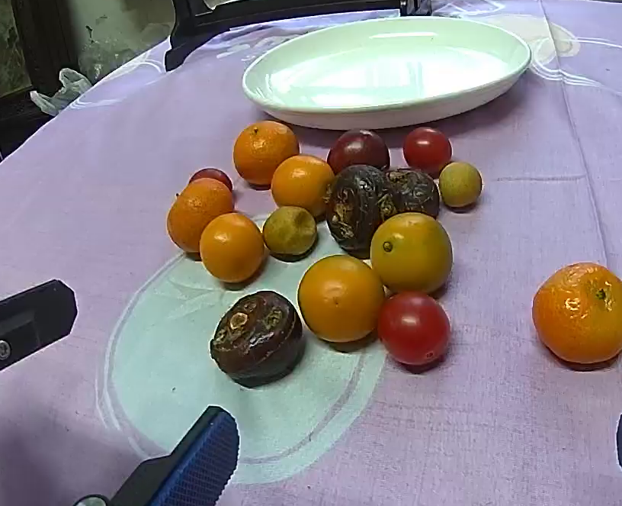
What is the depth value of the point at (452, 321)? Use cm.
20.2

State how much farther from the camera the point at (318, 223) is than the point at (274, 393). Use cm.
7.7

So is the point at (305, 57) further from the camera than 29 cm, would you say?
Yes

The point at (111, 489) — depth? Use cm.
17.7

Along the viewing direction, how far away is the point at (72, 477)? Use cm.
18.6

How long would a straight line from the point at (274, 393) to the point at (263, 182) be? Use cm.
15.7

